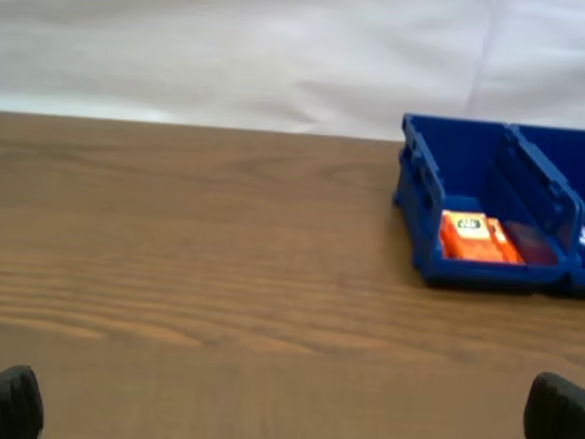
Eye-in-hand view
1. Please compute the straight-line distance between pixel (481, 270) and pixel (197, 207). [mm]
246 millimetres
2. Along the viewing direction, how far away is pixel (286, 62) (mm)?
570 millimetres
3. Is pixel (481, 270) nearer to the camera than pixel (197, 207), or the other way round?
pixel (481, 270)
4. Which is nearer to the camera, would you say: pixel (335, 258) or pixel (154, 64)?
pixel (335, 258)
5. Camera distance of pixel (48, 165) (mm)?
501 millimetres
